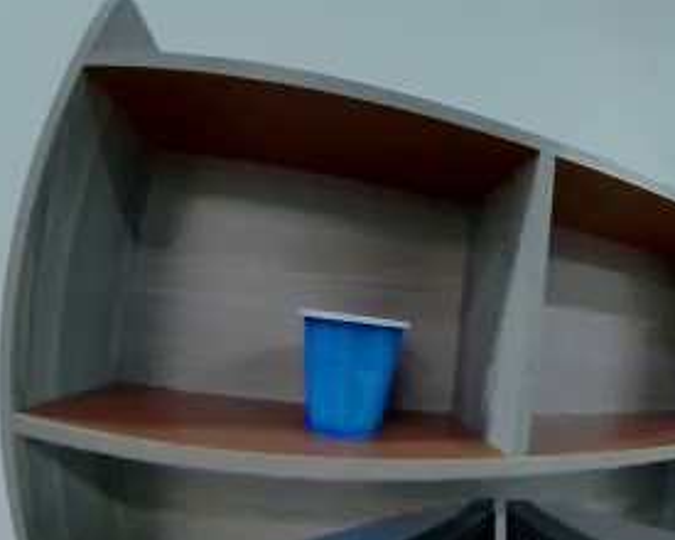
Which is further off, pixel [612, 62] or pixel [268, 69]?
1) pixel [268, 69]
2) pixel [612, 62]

2

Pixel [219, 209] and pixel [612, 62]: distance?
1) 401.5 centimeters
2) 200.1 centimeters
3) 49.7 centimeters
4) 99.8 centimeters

3

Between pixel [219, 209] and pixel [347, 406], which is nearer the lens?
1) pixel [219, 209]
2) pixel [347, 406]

2

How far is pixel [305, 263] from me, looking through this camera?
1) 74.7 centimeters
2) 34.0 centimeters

2

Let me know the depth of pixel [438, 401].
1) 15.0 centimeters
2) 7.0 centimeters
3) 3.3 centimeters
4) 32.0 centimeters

4

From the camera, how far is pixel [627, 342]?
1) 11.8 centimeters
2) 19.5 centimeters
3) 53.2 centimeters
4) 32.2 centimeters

4

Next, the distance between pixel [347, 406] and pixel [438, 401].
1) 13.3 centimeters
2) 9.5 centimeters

1

